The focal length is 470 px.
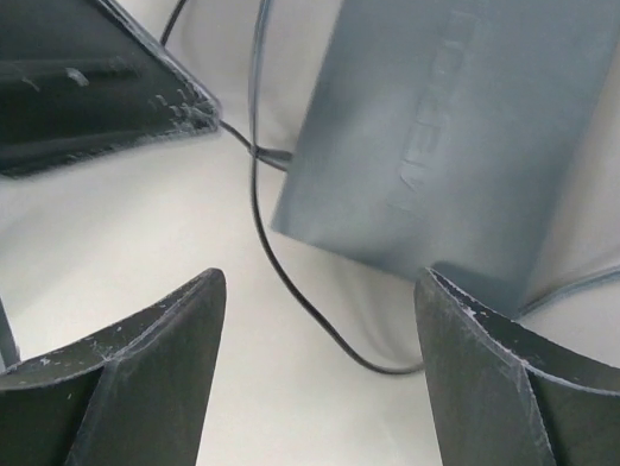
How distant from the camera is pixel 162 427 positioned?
0.311 feet

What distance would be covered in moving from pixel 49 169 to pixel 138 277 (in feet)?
0.434

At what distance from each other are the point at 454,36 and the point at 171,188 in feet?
0.497

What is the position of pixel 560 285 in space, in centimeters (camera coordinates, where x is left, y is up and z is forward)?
(-9.4, -2.0, 17.0)

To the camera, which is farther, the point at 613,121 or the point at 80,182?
the point at 80,182

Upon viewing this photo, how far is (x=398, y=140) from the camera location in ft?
0.555

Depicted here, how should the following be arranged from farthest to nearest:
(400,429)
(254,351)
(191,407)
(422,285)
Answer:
(254,351) → (400,429) → (422,285) → (191,407)

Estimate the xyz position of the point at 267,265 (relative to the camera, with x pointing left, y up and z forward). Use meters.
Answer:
(0.019, -0.015, 0.217)

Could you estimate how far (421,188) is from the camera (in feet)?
0.543

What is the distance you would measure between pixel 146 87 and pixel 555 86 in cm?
13.1

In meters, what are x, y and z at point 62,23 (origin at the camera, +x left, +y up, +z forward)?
(0.063, 0.053, 0.118)

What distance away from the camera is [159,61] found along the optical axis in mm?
138

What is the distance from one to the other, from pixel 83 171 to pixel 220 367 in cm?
13.3

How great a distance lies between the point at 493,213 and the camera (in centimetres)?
15.6

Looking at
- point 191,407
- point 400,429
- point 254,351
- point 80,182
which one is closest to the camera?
point 191,407

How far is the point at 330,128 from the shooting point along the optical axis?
179mm

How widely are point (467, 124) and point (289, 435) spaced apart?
0.500 ft

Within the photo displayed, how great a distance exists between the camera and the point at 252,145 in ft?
0.720

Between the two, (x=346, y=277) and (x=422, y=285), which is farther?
(x=346, y=277)

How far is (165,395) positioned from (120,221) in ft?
0.571

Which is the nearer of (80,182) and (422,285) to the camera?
(422,285)

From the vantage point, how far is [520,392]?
6.9 centimetres

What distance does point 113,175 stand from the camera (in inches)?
9.97
